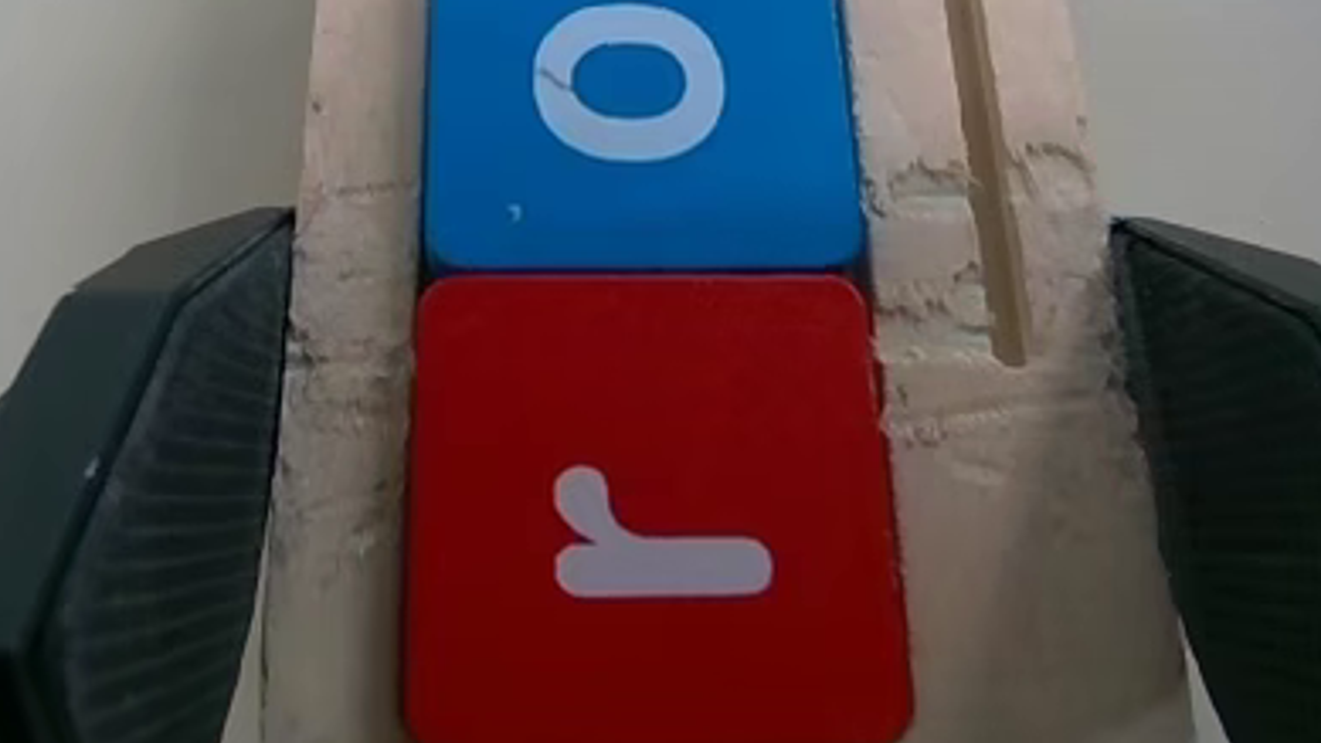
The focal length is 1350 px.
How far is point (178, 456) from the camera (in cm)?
7.2
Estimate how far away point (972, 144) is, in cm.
10.0
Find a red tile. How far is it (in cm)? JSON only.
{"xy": [650, 517], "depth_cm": 8.4}
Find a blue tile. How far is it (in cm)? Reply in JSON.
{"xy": [633, 66], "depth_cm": 9.8}
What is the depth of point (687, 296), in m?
0.089
